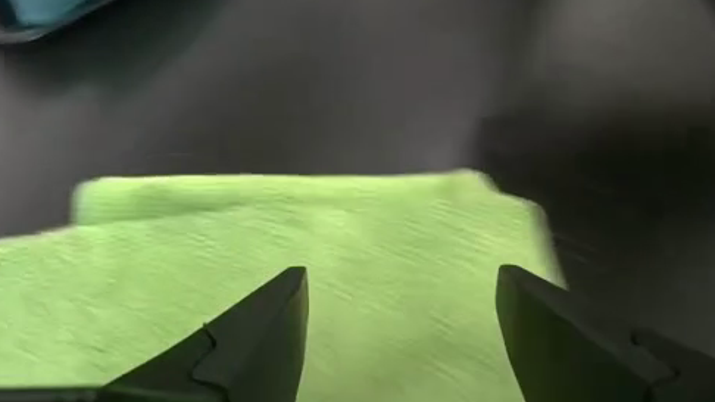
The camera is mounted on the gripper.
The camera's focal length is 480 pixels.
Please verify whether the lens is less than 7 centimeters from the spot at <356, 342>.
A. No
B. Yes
A. No
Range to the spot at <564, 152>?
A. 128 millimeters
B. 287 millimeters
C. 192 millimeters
C. 192 millimeters
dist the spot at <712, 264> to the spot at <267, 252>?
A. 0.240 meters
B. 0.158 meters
B. 0.158 meters
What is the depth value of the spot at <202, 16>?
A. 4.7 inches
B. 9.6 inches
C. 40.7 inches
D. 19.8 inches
B. 9.6 inches
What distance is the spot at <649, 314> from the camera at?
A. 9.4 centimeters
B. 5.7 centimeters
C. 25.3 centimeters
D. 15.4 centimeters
D. 15.4 centimeters
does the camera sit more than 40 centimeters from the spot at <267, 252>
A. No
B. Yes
A. No
